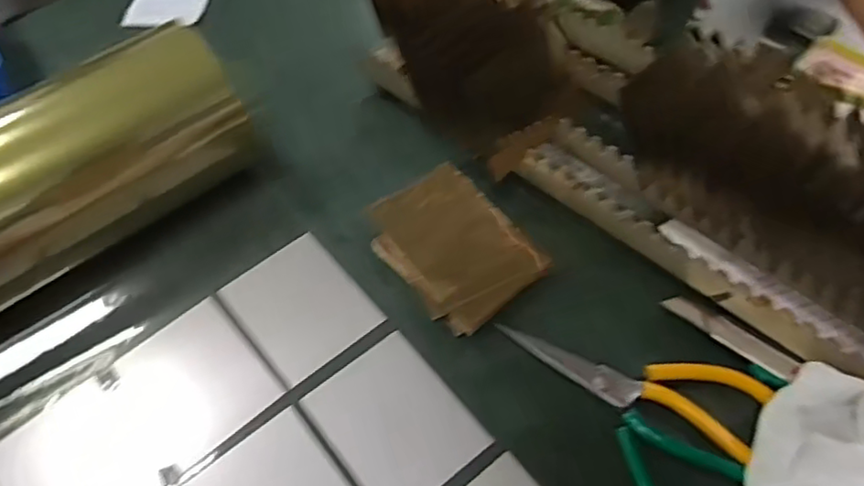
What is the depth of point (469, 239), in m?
0.448
